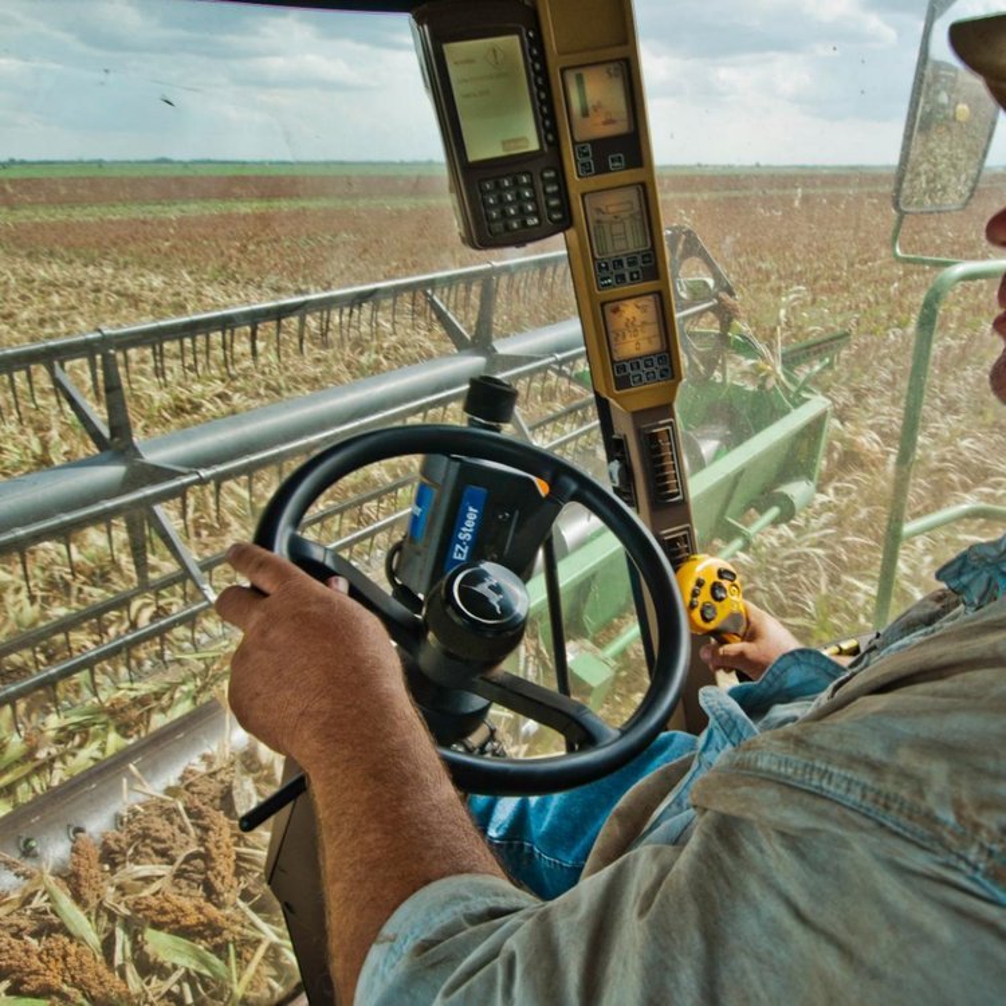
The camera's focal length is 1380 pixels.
From the lens, the steering wheel spoke near <545, 708> is about 4 feet away.
